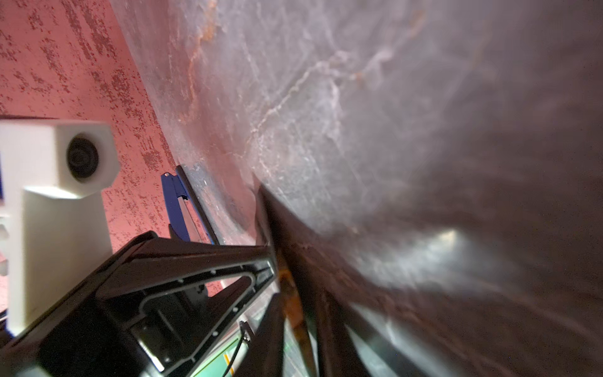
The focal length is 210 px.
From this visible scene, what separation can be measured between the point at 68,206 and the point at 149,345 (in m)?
0.08

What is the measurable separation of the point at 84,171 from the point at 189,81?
7.8cm

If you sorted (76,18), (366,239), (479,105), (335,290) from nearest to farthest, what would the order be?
(479,105) < (366,239) < (335,290) < (76,18)

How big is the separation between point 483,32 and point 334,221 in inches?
2.12

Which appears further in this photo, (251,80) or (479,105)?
(251,80)

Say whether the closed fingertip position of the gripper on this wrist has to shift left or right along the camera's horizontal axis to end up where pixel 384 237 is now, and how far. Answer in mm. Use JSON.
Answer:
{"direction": "right", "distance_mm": 22}

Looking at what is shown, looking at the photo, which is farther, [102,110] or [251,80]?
[102,110]

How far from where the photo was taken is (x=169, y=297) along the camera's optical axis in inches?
4.75

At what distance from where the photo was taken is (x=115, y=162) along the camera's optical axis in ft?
0.41

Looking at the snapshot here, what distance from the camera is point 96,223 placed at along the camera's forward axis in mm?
125

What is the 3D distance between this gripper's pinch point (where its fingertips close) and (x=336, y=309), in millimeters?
20

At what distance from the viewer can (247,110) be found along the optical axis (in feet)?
0.30

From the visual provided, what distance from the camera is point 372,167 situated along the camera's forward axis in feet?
0.17

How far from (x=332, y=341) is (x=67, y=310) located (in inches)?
4.35

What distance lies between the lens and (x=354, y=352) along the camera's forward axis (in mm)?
63

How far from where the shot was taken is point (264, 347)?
0.07 metres

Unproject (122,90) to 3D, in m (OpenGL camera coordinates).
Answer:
(-0.334, 0.168, -0.402)

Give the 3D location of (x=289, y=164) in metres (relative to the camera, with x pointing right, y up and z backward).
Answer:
(-0.003, 0.007, -0.080)

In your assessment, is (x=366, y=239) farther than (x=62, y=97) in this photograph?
No

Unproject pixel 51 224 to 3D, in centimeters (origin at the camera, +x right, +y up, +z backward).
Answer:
(-11.4, -1.7, -9.8)

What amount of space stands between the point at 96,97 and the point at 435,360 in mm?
553

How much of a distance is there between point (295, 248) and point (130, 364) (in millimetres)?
104

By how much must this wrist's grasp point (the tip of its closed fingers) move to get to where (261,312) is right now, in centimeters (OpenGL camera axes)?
(-4.5, -9.5, -16.5)

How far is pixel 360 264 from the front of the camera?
0.07 m

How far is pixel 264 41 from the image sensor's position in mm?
65

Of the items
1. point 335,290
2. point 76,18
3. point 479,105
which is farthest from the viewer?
point 76,18

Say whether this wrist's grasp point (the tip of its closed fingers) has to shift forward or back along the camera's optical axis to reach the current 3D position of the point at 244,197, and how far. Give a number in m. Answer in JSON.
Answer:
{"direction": "forward", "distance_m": 0.046}
